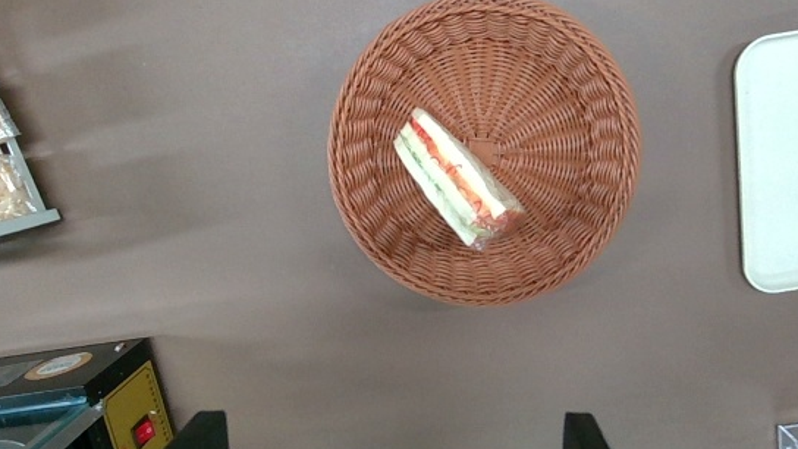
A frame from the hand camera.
> right of the claw: the sandwich?
yes
> Give the along-axis distance from the fingertip plane to the sandwich. Tell me briefly.
Around 34.2 centimeters forward.
